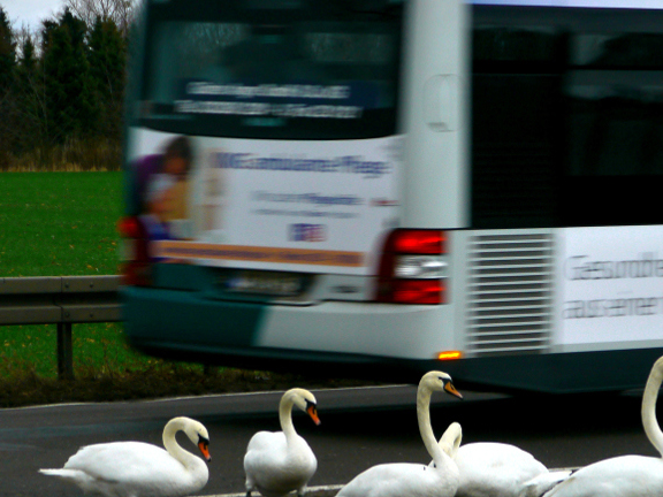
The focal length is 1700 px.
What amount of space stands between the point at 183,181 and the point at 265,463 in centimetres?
360

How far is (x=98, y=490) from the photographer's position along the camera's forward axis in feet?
28.1

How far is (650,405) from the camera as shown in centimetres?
837

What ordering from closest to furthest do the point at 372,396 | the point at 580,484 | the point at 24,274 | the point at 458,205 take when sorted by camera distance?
the point at 580,484 → the point at 458,205 → the point at 372,396 → the point at 24,274

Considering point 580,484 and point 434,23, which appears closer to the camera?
point 580,484

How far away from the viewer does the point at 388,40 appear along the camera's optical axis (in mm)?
10929

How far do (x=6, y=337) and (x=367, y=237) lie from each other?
11521 mm

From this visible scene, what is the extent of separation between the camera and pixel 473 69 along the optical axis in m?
11.0

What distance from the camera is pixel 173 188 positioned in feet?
38.8

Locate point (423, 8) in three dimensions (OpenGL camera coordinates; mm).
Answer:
(583, 1530, -10849)

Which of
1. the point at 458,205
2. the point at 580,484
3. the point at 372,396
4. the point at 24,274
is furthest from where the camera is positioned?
the point at 24,274

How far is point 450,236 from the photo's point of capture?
10.8 m

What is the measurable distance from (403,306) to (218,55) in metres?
2.25

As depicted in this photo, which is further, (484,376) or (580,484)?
(484,376)

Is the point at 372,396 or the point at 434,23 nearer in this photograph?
the point at 434,23

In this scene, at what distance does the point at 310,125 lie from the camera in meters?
11.2

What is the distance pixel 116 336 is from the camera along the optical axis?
21.8 m

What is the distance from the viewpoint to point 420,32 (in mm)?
10832

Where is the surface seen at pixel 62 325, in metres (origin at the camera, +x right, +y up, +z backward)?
(-2.34, -0.67, -14.83)

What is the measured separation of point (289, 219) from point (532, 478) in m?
3.42

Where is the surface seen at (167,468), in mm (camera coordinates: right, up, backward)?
(-808, -1086, -8389)

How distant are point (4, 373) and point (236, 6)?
4871 mm

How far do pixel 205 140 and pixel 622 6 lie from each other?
9.84ft
